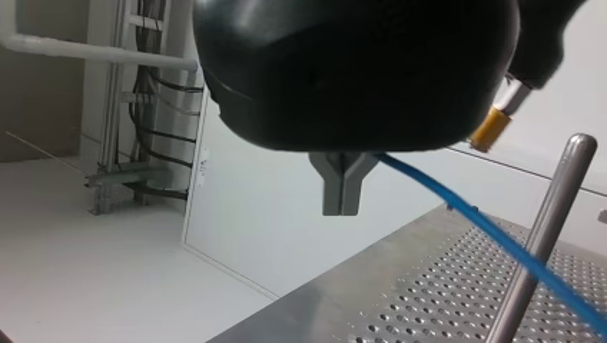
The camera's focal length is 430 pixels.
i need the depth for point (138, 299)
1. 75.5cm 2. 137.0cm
2
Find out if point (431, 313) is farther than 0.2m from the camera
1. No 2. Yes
2
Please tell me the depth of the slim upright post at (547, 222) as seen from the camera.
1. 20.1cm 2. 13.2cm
1
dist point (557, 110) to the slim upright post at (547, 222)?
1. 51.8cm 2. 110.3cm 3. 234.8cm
2
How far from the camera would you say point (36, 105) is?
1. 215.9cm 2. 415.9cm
1
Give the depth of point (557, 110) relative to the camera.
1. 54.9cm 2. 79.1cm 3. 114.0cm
3
